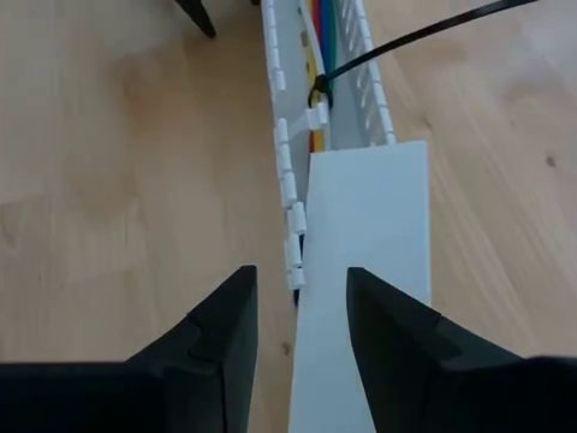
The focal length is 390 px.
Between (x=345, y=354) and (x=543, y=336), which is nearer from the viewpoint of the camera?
(x=345, y=354)

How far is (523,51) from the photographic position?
0.264 m

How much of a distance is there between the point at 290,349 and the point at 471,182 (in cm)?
13.5

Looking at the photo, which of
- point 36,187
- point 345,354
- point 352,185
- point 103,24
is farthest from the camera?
point 103,24

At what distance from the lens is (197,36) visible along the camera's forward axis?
26.9 cm

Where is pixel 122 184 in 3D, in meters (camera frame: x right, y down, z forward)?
(-0.097, -0.019, 0.220)

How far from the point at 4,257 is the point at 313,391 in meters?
0.179

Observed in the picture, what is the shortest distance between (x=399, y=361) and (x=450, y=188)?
0.553ft

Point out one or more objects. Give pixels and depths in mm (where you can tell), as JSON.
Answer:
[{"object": "black ziptie", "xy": [402, 43]}, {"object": "flat white lid", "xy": [367, 217], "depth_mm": 164}]

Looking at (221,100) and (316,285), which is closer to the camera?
(316,285)

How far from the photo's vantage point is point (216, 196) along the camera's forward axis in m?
0.218

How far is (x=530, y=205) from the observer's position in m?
0.218

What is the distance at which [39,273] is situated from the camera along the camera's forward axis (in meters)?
0.198

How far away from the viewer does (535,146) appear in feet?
0.767

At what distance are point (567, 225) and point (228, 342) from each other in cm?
21.6

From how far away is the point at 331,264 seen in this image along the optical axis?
15.8 cm

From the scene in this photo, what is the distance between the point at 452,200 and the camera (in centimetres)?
21.9

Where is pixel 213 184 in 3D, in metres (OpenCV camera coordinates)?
(-0.043, -0.018, 0.221)
